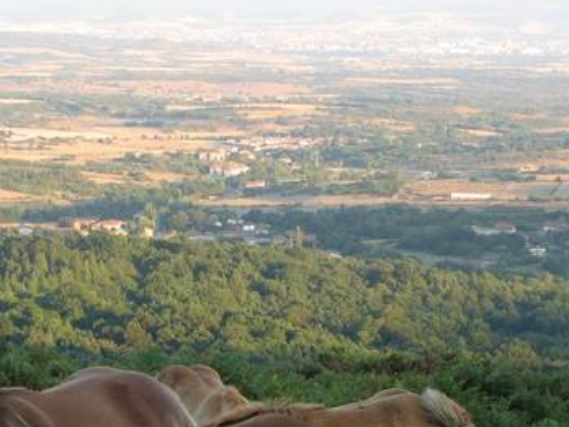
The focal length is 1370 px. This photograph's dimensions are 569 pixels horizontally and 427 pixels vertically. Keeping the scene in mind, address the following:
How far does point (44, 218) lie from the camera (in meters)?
63.6

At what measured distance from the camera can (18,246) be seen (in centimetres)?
4294

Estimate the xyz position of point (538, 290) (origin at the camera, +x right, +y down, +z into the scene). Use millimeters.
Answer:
(8089, 2446, 43670)

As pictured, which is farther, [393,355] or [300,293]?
[300,293]

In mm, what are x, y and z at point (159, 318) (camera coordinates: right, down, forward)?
(-3169, 2652, 34779)

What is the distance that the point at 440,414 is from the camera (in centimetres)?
833

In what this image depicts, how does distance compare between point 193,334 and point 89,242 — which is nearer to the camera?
point 193,334

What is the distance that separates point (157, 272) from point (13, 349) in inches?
889

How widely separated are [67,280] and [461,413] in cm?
3165

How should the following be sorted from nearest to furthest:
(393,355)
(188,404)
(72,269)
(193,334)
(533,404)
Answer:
(188,404) < (533,404) < (393,355) < (193,334) < (72,269)

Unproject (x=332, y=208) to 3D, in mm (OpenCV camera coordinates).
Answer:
(2405, -243, 68509)

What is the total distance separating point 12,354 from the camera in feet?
53.7

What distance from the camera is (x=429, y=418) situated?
8424 mm

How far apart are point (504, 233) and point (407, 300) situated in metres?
18.5

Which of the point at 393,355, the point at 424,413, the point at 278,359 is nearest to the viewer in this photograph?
the point at 424,413

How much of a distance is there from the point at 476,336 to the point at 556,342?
2121 millimetres

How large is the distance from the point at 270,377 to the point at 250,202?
190 feet

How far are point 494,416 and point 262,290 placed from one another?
28.9 m

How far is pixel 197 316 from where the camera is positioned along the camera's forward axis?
35.8 meters

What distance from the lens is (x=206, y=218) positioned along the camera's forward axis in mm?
64512

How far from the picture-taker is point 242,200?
73.7 metres

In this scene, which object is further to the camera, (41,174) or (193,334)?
(41,174)

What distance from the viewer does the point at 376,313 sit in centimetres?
4033
